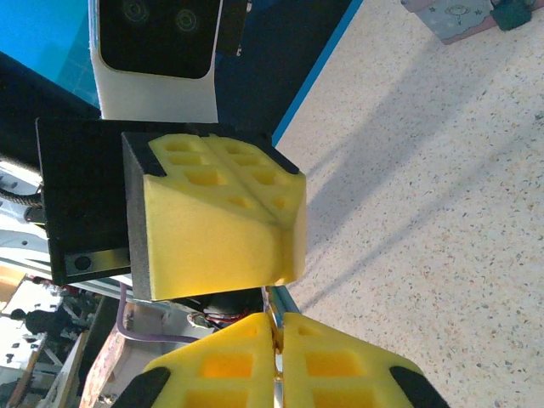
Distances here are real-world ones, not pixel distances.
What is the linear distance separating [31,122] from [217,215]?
0.151 meters

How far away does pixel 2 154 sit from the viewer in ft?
0.557

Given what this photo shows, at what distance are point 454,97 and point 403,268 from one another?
18.5cm

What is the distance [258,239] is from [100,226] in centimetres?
8.7

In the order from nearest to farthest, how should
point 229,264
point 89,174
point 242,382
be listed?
point 242,382, point 229,264, point 89,174

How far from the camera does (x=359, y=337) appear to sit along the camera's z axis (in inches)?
12.32

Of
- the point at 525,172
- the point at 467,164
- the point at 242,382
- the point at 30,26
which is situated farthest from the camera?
the point at 30,26

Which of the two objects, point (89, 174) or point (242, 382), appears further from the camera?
point (89, 174)

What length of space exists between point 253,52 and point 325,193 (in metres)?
0.395

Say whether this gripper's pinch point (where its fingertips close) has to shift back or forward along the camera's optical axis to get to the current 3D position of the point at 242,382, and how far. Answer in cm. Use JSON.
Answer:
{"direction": "back", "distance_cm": 3.4}

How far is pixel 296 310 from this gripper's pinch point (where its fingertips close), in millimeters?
331

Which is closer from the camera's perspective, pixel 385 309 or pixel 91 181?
pixel 91 181

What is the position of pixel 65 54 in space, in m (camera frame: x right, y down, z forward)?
(-0.355, -0.260, 0.561)

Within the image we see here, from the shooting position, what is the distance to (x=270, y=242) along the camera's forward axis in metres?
0.076

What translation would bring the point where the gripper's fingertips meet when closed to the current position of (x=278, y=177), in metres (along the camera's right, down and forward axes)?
(0.000, -0.044, 0.011)

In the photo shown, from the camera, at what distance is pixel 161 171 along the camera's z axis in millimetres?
87

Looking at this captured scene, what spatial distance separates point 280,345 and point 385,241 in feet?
0.921

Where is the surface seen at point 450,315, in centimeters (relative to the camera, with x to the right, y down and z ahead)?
(13.5, 8.3, 25.1)

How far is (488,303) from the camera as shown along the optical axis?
0.765 feet

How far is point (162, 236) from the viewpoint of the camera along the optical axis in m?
0.083

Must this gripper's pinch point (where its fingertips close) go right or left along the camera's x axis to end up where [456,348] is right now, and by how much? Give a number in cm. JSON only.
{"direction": "right", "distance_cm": 13.1}

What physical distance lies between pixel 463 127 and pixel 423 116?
0.194ft

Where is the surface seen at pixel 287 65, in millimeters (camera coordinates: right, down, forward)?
(31, -308, 721)

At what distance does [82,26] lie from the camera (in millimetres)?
556

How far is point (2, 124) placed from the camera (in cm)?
16.3

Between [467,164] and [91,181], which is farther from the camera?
[467,164]

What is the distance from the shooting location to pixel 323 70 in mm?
649
